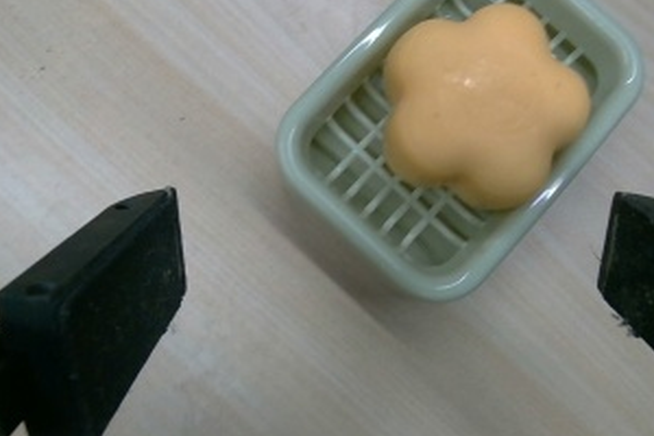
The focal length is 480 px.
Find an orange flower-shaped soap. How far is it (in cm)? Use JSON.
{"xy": [491, 101], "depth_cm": 14.0}
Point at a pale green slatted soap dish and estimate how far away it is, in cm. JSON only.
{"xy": [437, 243], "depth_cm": 17.4}
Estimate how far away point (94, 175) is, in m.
0.18
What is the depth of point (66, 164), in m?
0.18
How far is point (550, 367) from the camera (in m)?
0.18
